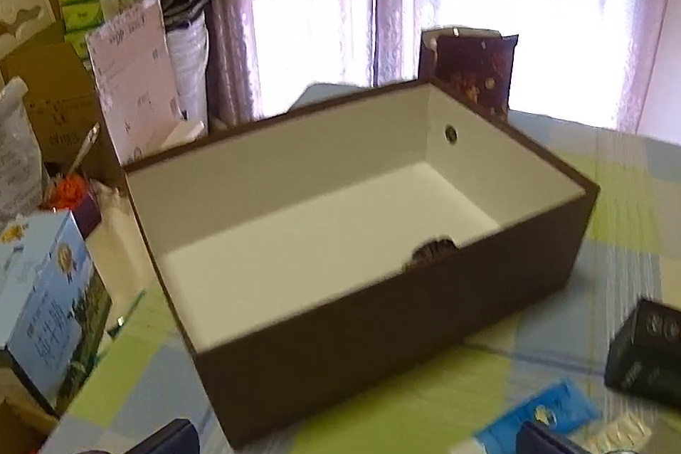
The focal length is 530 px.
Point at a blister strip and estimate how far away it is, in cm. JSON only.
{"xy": [618, 433], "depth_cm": 33.0}
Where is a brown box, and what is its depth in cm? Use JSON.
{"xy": [398, 332], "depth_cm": 38.2}
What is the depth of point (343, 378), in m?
0.384
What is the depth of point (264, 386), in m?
0.341
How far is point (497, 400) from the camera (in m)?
0.408
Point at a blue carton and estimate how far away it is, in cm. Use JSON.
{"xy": [34, 305], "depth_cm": 60.8}
